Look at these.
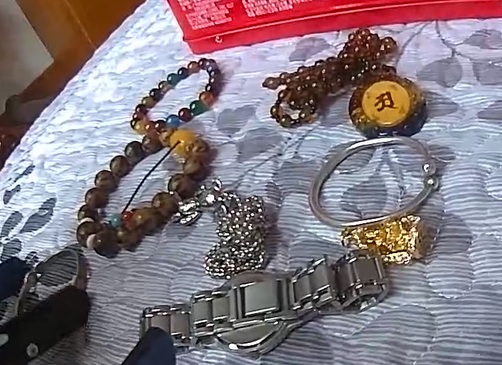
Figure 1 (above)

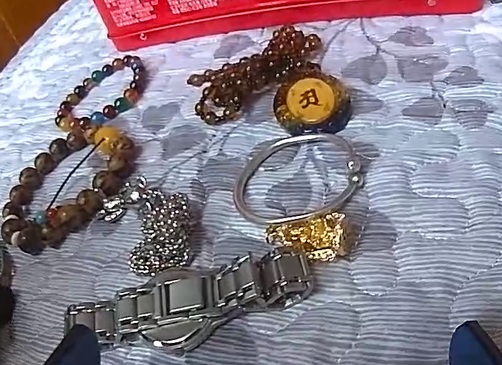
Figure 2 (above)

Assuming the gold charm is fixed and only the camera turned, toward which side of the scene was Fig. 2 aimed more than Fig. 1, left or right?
Right.

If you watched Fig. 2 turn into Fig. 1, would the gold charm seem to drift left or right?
Right.

